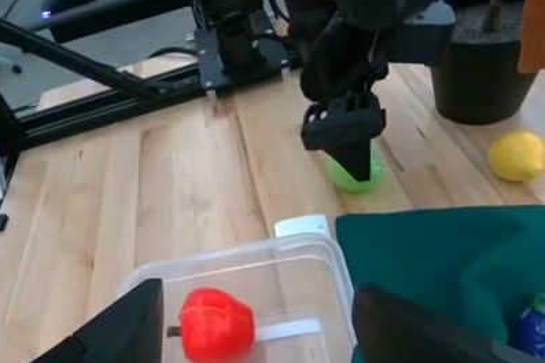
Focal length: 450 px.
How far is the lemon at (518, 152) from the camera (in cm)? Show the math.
Real span: about 4.4 cm
Edge pixels: (518, 131), (518, 182)
Span in the image = 182 - 131 = 51 px
Depth = focal length * real span / span in the image = 450 * 4.4 / 51 = 38.8 cm
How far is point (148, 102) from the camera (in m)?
0.653
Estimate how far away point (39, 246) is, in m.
0.516
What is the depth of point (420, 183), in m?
0.427
